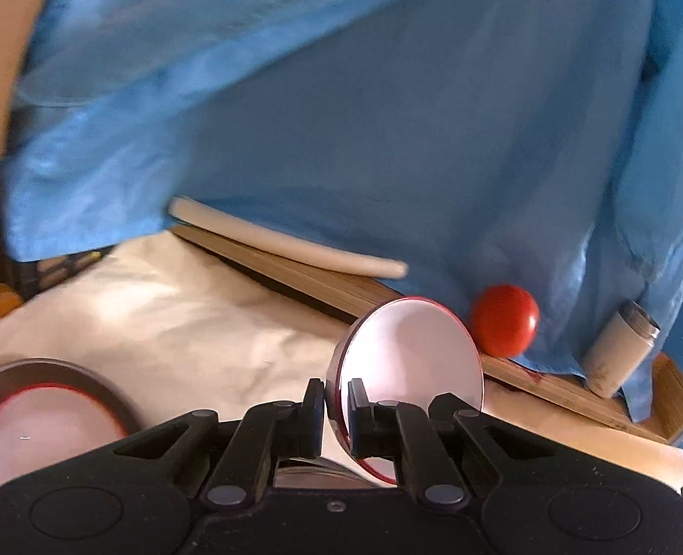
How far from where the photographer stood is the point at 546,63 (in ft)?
0.851

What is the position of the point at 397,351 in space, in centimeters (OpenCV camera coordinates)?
(2.7, 3.5, 17.4)

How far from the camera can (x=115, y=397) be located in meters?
0.164

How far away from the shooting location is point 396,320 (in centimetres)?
17.2

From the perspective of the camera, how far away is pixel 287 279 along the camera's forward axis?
32.9cm

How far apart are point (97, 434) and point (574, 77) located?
444mm

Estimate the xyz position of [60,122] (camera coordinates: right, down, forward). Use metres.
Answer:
(-0.166, -0.096, 0.158)

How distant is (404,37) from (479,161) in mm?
136

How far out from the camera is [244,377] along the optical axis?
0.930ft

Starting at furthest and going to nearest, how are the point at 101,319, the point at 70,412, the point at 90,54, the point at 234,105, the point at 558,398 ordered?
the point at 558,398, the point at 234,105, the point at 101,319, the point at 70,412, the point at 90,54

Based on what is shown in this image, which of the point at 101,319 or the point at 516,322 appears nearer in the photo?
the point at 101,319

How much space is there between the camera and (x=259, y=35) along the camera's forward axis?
0.197 m

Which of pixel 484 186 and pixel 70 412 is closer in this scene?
pixel 70 412

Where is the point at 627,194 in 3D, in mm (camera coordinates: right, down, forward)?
(238, -74, 234)

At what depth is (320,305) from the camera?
37.2cm

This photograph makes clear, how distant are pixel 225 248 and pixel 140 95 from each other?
0.556 ft

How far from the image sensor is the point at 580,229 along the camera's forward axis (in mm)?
298

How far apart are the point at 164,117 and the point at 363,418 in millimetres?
227

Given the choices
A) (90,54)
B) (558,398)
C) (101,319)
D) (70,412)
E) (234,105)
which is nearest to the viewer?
(90,54)

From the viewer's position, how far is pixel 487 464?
66mm

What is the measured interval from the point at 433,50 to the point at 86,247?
0.346 m

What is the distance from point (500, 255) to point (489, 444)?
305mm

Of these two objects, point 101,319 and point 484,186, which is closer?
point 101,319
